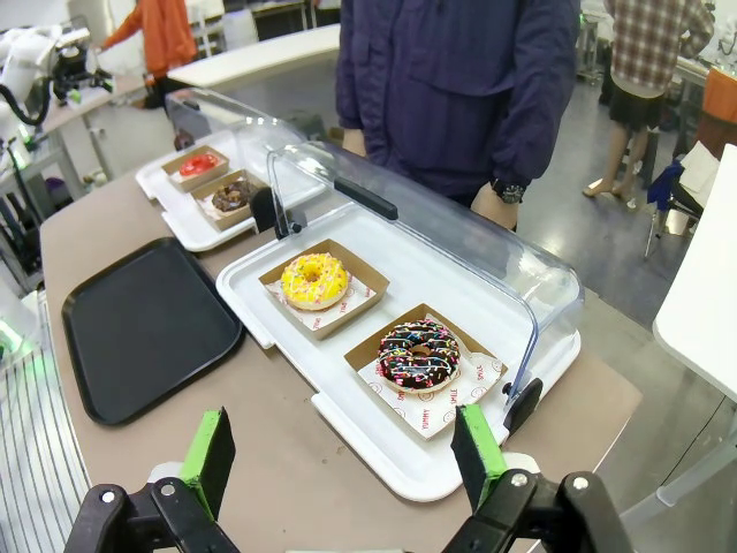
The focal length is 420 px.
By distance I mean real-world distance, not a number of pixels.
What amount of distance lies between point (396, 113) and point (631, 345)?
140.6 cm

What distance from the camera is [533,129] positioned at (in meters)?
0.621

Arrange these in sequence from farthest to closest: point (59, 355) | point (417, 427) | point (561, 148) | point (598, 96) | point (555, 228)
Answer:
point (598, 96) → point (561, 148) → point (555, 228) → point (59, 355) → point (417, 427)

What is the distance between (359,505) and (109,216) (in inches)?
32.20

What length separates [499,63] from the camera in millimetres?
584

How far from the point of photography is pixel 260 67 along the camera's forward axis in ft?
5.080

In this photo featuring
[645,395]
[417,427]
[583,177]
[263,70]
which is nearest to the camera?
[417,427]

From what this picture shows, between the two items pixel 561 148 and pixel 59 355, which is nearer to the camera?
pixel 59 355

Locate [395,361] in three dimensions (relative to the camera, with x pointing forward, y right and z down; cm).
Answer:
(45.4, 2.9, 8.4)

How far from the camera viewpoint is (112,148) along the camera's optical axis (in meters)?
2.723

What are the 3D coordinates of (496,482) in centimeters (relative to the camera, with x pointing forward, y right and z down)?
(9.3, 3.2, 4.9)

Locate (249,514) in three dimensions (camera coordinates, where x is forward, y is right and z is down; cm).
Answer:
(37.2, -12.3, 23.6)

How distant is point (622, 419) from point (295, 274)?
46.3 centimetres

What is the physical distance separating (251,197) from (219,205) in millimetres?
65

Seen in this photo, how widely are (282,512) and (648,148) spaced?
104.66 inches

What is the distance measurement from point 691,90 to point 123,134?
430.1 cm

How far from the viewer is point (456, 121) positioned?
0.679 meters

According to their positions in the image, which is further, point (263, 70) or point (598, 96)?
point (598, 96)

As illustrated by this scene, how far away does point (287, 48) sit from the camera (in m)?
1.776

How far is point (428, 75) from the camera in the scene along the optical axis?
0.634 metres

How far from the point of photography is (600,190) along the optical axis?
2.288 m

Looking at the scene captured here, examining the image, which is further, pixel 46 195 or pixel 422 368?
pixel 46 195

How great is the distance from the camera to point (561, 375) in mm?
443
